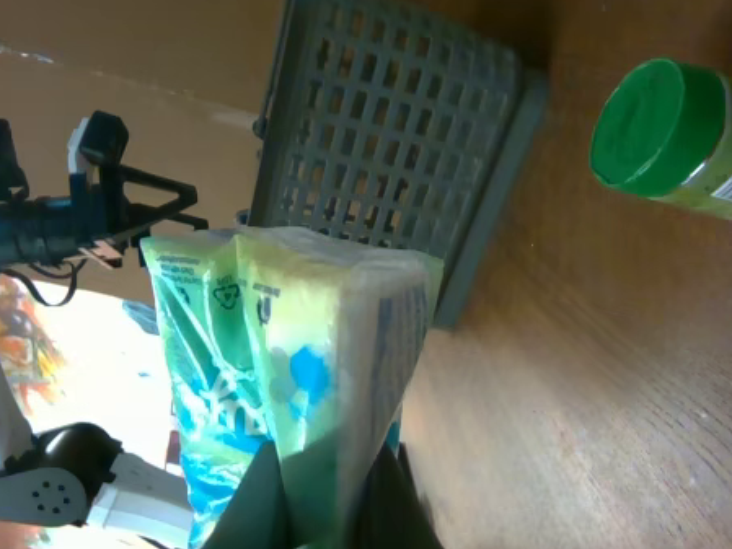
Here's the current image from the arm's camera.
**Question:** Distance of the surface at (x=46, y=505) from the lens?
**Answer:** 46.0 cm

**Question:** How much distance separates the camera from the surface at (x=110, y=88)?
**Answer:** 84.9 cm

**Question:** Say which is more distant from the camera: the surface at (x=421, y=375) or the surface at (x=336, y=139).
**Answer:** the surface at (x=421, y=375)

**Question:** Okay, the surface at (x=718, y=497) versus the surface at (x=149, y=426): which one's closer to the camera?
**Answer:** the surface at (x=718, y=497)

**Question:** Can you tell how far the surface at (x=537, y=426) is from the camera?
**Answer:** 45.6 cm

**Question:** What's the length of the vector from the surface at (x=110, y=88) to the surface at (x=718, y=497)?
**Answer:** 93.2 cm

